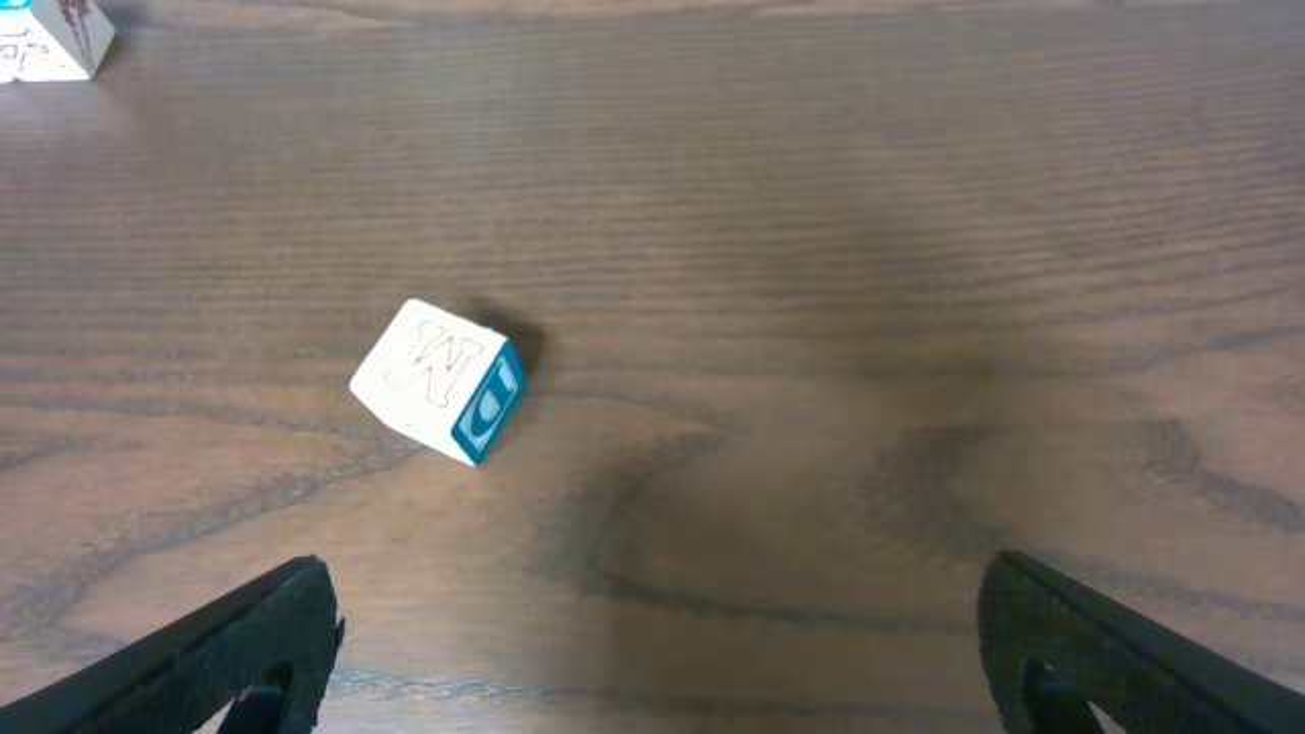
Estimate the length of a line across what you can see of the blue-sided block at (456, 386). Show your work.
Real size ≈ 4.0 cm
Edges: (375, 346), (510, 413)
Size in pixels = √((510 - 375)² + (413 - 346)²) = 151 px
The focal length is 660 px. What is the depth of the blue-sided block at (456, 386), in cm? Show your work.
Depth = focal length · real size / size in pixels = 660 · 4.0 / 151 = 17.5 cm
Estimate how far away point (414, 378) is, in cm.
16.5
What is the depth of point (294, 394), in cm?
19.4
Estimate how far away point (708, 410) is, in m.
0.19
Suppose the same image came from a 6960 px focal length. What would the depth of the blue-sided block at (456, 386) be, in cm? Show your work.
Depth = focal length · real size / size in pixels = 6960 · 4.0 / 151 = 184.4 cm
